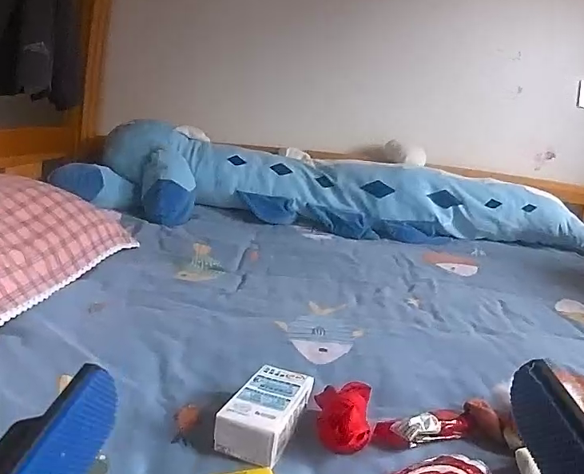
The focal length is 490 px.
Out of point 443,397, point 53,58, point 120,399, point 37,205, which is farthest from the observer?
point 53,58

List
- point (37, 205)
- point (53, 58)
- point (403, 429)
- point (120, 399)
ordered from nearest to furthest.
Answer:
point (403, 429) < point (120, 399) < point (37, 205) < point (53, 58)

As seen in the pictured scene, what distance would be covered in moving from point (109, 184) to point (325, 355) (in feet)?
2.592

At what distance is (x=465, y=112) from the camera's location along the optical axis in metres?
1.364

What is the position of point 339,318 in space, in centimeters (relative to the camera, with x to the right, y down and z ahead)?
(7.0, 12.1, 71.6)

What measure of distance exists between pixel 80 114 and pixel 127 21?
0.329 meters

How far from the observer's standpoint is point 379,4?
1.311 meters

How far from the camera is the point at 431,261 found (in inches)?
41.07

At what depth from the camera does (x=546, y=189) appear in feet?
4.521

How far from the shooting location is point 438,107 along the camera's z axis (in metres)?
1.365

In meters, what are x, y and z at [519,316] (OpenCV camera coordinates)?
(0.389, 0.138, 0.773)

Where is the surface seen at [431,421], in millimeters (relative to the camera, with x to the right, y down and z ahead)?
(122, 163, 400)

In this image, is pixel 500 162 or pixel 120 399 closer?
pixel 120 399

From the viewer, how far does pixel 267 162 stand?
4.154 ft

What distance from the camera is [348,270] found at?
0.940m

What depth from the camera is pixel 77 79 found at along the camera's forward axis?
1207mm

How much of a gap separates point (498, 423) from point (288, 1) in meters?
1.277

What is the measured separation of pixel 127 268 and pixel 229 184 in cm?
48.4

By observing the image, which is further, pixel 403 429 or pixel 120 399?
pixel 120 399

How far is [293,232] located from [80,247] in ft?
1.815

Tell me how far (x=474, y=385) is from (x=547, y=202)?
879 millimetres

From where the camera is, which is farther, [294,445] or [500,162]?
[500,162]

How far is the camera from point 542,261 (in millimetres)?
1114
